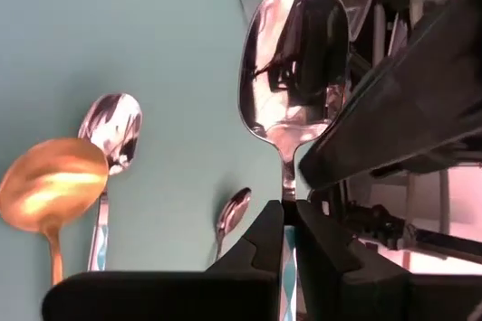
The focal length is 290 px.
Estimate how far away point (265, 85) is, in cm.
10.2
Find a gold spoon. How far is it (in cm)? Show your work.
Position in the image: (53, 181)
Endpoints: (1, 181), (79, 216)
Size in pixels = sqrt((79 - 1)^2 + (216 - 181)^2) = 85 px
Physical size ≈ 3.8 cm
Depth = focal length * physical size / size in pixels = 290 * 3.8 / 85 = 13.0 cm
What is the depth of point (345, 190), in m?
0.707
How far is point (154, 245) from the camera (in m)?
0.217
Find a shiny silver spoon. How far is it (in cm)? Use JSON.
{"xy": [294, 64], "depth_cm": 10.0}
